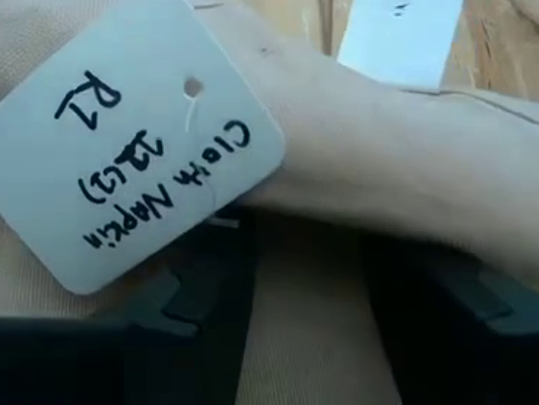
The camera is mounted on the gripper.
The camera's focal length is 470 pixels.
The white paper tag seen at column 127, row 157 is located 45 mm from the end effector's fingertips.
